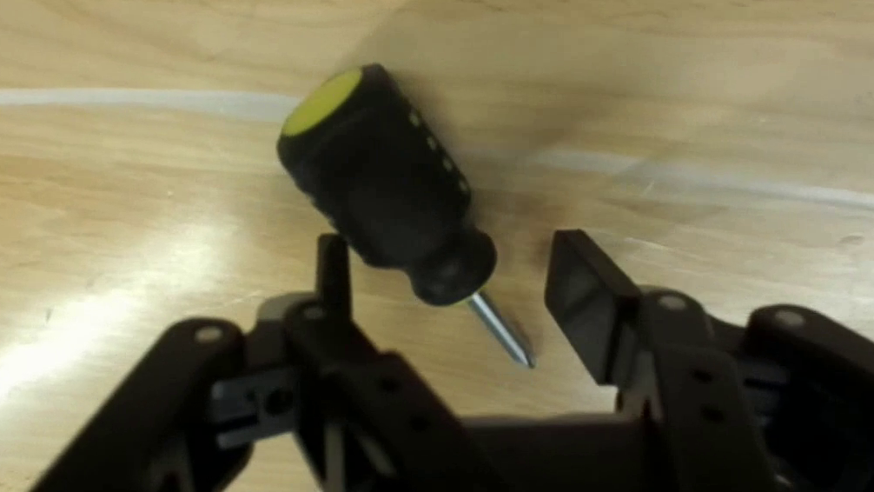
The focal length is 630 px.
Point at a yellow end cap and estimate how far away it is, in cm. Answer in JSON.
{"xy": [321, 103], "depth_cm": 15.5}
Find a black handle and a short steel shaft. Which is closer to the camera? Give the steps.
Black handle: at (406, 198), depth ≈ 15.4 cm
Short steel shaft: at (502, 329), depth ≈ 18.6 cm
Comparison: 15.4 < 18.6
Closer to the camera: black handle
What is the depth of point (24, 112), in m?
0.180
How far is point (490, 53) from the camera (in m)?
0.160
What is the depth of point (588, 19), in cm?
15.4
